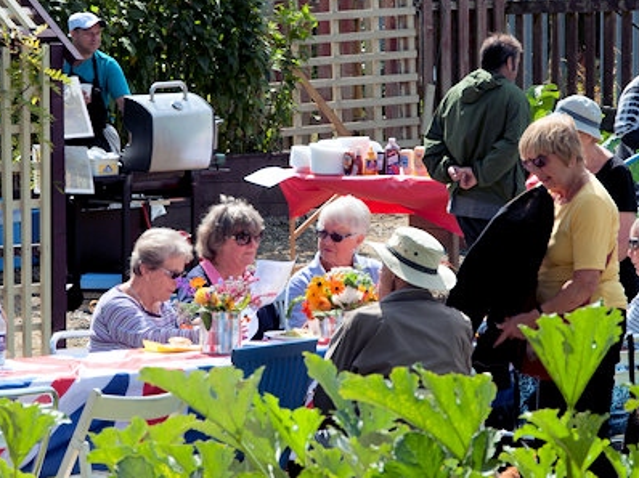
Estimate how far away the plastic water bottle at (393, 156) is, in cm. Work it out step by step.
Endpoints: (392, 137), (392, 174)
Actual size ~ 19.2 cm
Apparent size = 174 - 137 = 37 px
Focal length ~ 3480 px
Depth = focal length * actual size / apparent size = 3480 * 19.2 / 37 = 1805.8 cm
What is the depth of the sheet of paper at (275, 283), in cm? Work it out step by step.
Endpoints: (262, 259), (262, 306)
Actual size ~ 16.5 cm
Apparent size = 306 - 259 = 47 px
Depth = focal length * actual size / apparent size = 3480 * 16.5 / 47 = 1221.7 cm
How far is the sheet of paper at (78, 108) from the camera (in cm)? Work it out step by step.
Endpoints: (74, 76), (79, 139)
Actual size ~ 30.2 cm
Apparent size = sqrt((79 - 74)**2 + (139 - 76)**2) = 63 px
Depth = focal length * actual size / apparent size = 3480 * 30.2 / 63 = 1668.2 cm
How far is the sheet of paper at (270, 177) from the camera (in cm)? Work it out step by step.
Endpoints: (248, 182), (294, 168)
Actual size ~ 24.7 cm
Apparent size = sqrt((294 - 248)**2 + (182 - 168)**2) = 48 px
Depth = focal length * actual size / apparent size = 3480 * 24.7 / 48 = 1790.8 cm
